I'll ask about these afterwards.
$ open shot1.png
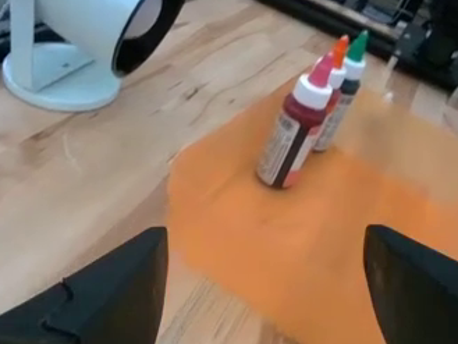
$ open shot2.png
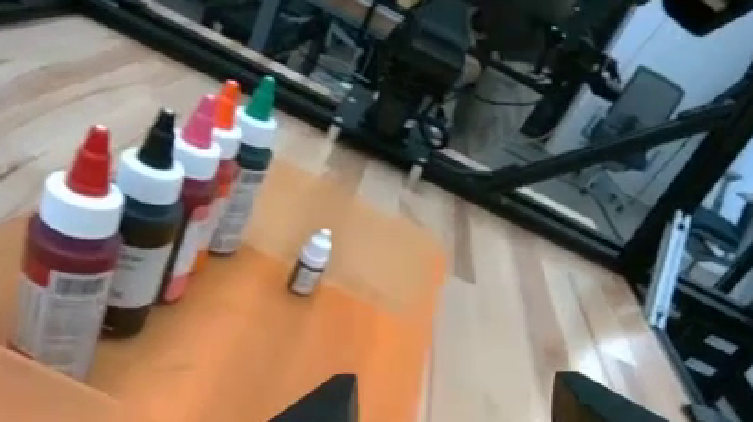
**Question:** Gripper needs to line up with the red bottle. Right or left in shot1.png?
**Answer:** Right

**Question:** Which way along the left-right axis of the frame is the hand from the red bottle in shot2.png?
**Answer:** Right

